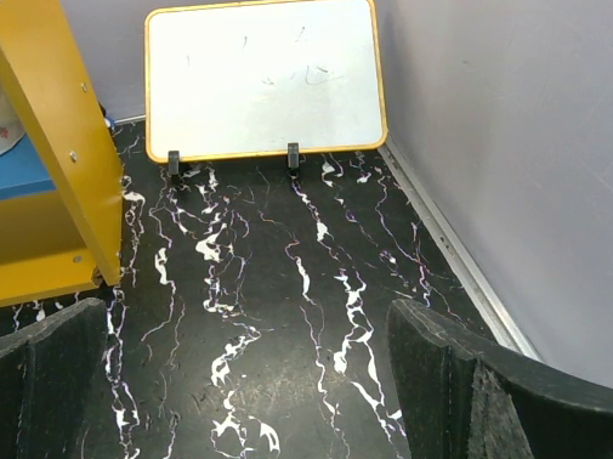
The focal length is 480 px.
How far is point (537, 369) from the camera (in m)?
0.087
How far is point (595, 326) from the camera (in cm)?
36.1
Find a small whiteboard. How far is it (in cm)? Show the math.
Position in the image: (250, 78)
Edge pixels: (147, 86), (380, 70)
Apparent size = sqrt((380 - 147)^2 + (86 - 70)^2) = 234 px
True size: about 29.4 cm
Distance = focal length * true size / apparent size = 480 * 29.4 / 234 = 60.3 cm
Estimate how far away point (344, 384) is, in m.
0.404
